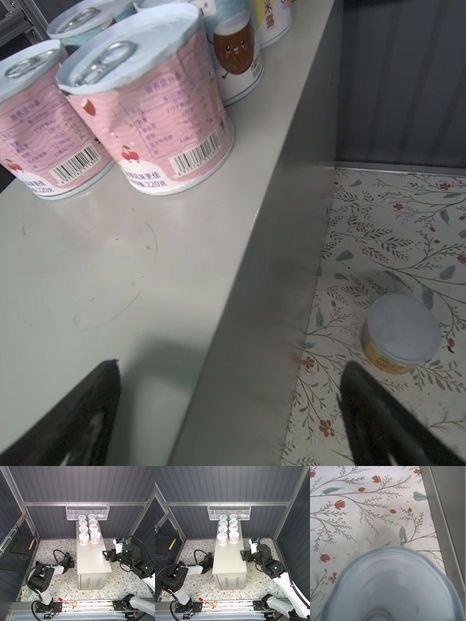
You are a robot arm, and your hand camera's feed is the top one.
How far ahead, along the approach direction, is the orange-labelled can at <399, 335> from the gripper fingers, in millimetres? Roughly 158 millimetres.
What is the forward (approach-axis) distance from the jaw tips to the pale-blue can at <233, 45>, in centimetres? 13.3 centimetres ahead.
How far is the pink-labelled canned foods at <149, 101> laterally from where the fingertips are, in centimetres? Approximately 3.3 centimetres left.
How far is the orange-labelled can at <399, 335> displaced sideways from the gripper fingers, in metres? 0.204 metres right, roughly.
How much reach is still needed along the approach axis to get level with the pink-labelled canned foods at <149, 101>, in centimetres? Estimated 6.2 centimetres.
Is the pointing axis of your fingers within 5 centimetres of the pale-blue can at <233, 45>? nope
